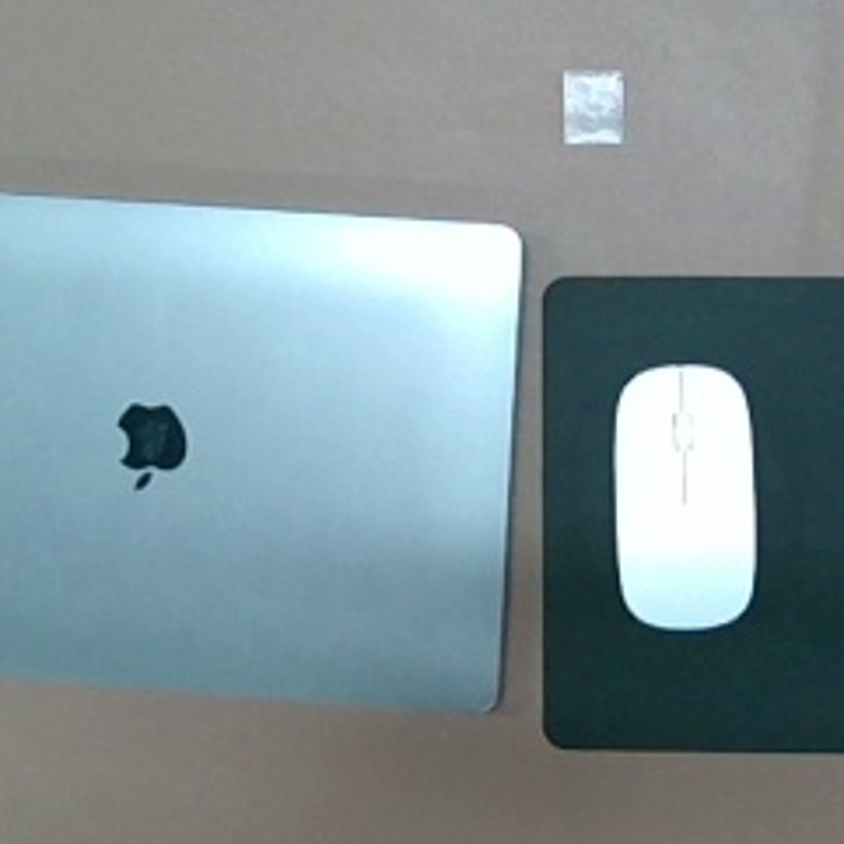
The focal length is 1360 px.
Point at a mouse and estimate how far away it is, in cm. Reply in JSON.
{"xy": [681, 414], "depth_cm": 57.7}
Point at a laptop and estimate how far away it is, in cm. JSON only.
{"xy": [145, 443], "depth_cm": 58.1}
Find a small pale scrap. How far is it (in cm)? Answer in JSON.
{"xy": [586, 92], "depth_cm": 56.4}
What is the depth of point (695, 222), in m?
0.57
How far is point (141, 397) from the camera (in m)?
0.58
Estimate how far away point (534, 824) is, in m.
0.61
